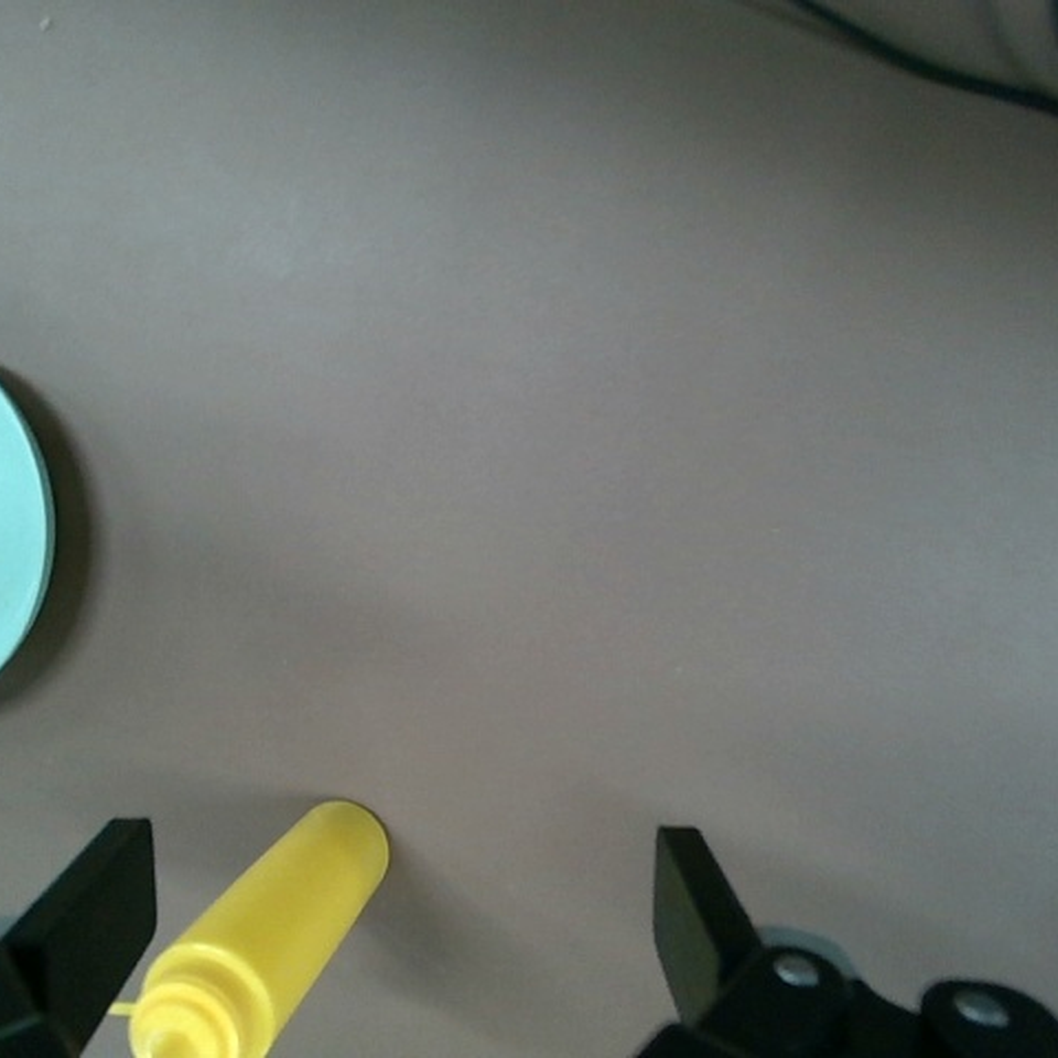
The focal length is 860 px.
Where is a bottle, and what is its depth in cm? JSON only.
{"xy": [225, 986], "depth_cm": 26.9}
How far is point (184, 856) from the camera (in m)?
0.430
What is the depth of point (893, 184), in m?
0.345
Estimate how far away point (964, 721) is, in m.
0.348
